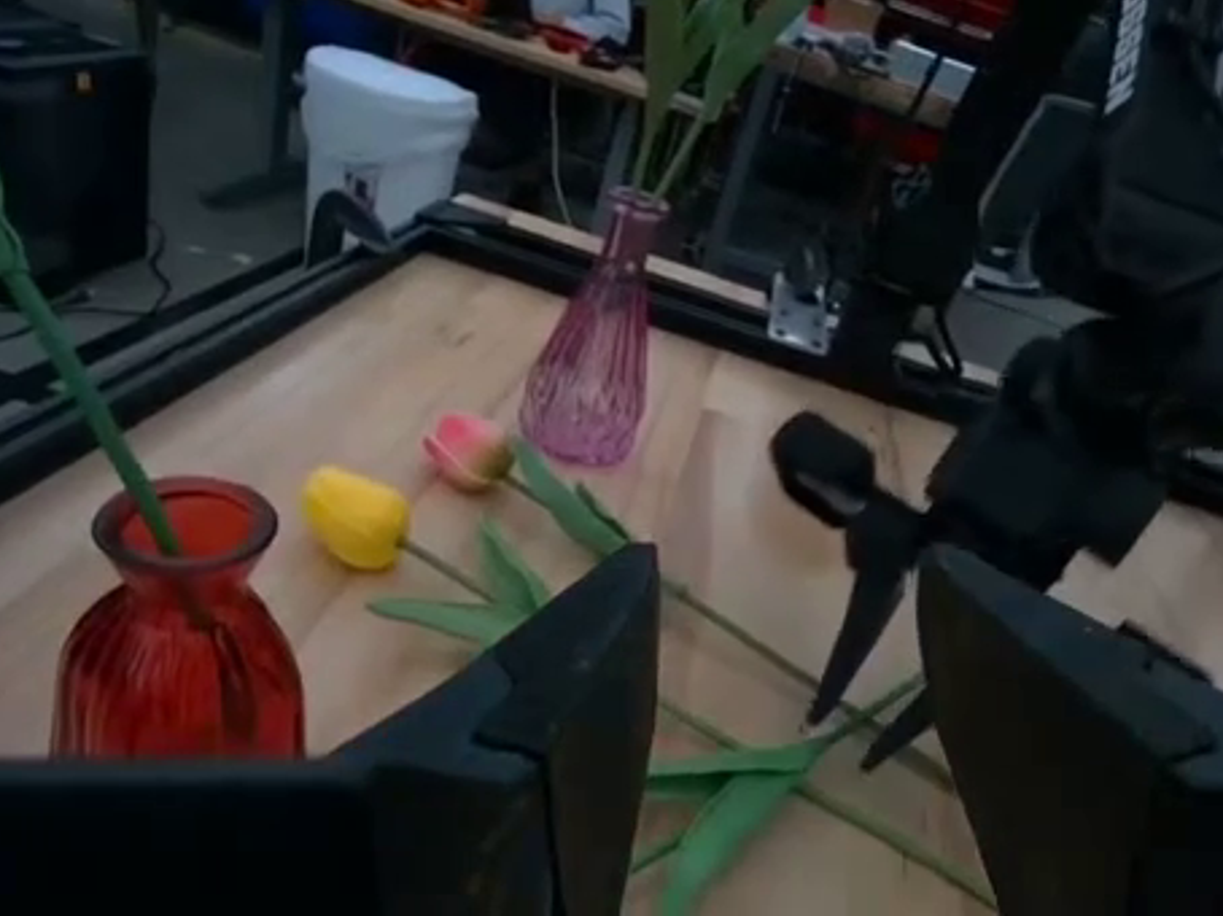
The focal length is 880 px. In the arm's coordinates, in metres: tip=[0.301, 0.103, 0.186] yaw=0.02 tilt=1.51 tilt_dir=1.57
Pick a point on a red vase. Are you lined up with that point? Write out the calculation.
Red vase: at (181, 685)
Where the gripper would land, going straight down: below the image
Offset right in the image ≈ -0.114 m
Offset up in the image ≈ 0.075 m
Image right, in the arm's axes = (cos(yaw), sin(yaw)) = (cos(0.02), sin(0.02)) = (1.000, 0.020)
Image up, in the arm's axes = (-sin(yaw), cos(yaw)) = (-0.020, 1.000)
Move = offset right × image right + offset up × image up = -0.114 × (1.000, 0.020) + 0.075 × (-0.020, 1.000) = (-0.116, 0.073) m
Target = tip + move = (0.301, 0.103) + (-0.116, 0.073) = (0.185, 0.176) m
Distance to move = √((-0.116)² + 0.073²) = 0.137 m
Lined up (within 0.02 m)? 0.137 ≥ 0.02, so no
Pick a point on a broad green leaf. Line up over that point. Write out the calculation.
Broad green leaf: at (515, 588)
Where the gripper would land, going straight down: below the image
Offset right in the image ≈ -0.054 m
Offset up in the image ≈ 0.221 m
Image right, in the arm's axes = (cos(yaw), sin(yaw)) = (cos(0.02), sin(0.02)) = (1.000, 0.020)
Image up, in the arm's axes = (-sin(yaw), cos(yaw)) = (-0.020, 1.000)
Move = offset right × image right + offset up × image up = -0.054 × (1.000, 0.020) + 0.221 × (-0.020, 1.000) = (-0.058, 0.220) m
Target = tip + move = (0.301, 0.103) + (-0.058, 0.220) = (0.243, 0.323) m
Distance to move = √((-0.058)² + 0.220²) = 0.228 m
Lined up to begin with (within 0.02 m)? 0.228 ≥ 0.02, so no
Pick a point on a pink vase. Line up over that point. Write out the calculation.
Pink vase: at (583, 408)
Where the gripper would land, going straight down: below the image
Offset right in the image ≈ -0.051 m
Offset up in the image ≈ 0.356 m
Image right, in the arm's axes = (cos(yaw), sin(yaw)) = (cos(0.02), sin(0.02)) = (1.000, 0.020)
Image up, in the arm's axes = (-sin(yaw), cos(yaw)) = (-0.020, 1.000)
Move = offset right × image right + offset up × image up = -0.051 × (1.000, 0.020) + 0.356 × (-0.020, 1.000) = (-0.058, 0.355) m
Target = tip + move = (0.301, 0.103) + (-0.058, 0.355) = (0.243, 0.458) m
Distance to move = √((-0.058)² + 0.355²) = 0.360 m
Lined up to begin with (within 0.02 m)? 0.360 ≥ 0.02, so no
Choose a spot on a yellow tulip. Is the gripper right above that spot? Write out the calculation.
Yellow tulip: at (354, 510)
Where the gripper would land, going straight down: below the image
Offset right in the image ≈ -0.124 m
Offset up in the image ≈ 0.220 m
Image right, in the arm's axes = (cos(yaw), sin(yaw)) = (cos(0.02), sin(0.02)) = (1.000, 0.020)
Image up, in the arm's axes = (-sin(yaw), cos(yaw)) = (-0.020, 1.000)
Move = offset right × image right + offset up × image up = -0.124 × (1.000, 0.020) + 0.220 × (-0.020, 1.000) = (-0.128, 0.218) m
Target = tip + move = (0.301, 0.103) + (-0.128, 0.218) = (0.173, 0.321) m
Distance to move = √((-0.128)² + 0.218²) = 0.253 m
Lined up (within 0.02 m)? 0.253 ≥ 0.02, so no
